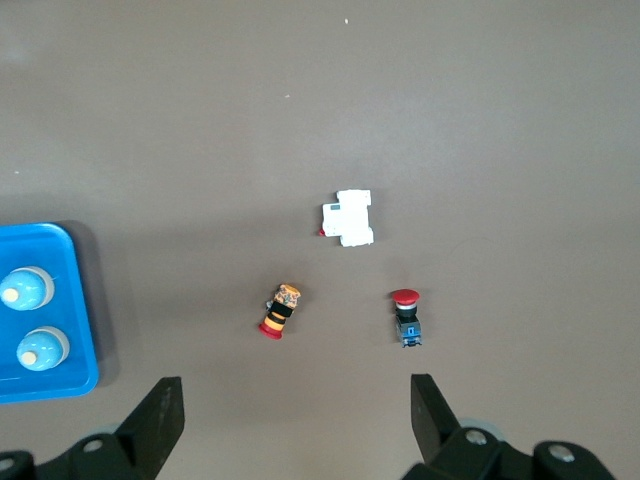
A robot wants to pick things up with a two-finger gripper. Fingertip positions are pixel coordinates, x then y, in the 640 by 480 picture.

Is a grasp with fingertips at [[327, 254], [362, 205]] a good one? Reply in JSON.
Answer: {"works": false, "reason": "finger_hits_object"}

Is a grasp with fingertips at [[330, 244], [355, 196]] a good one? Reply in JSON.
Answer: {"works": false, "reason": "finger_hits_object"}

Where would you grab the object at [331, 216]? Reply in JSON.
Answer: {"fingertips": [[318, 208], [376, 233]]}

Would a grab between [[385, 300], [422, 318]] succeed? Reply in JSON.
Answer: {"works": true}

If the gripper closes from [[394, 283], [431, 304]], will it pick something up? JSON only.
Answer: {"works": false, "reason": "slips"}

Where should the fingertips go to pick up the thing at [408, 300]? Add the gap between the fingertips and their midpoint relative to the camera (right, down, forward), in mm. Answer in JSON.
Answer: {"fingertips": [[388, 318], [422, 314]], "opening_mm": 51, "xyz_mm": [125, 112, 581]}

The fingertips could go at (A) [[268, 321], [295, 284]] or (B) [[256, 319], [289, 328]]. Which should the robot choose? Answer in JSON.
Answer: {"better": "B", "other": "finger_hits_object"}

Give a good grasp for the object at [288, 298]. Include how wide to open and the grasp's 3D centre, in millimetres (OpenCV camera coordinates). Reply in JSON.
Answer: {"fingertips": [[261, 299], [297, 315]], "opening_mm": 59, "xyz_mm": [-64, 98, 579]}

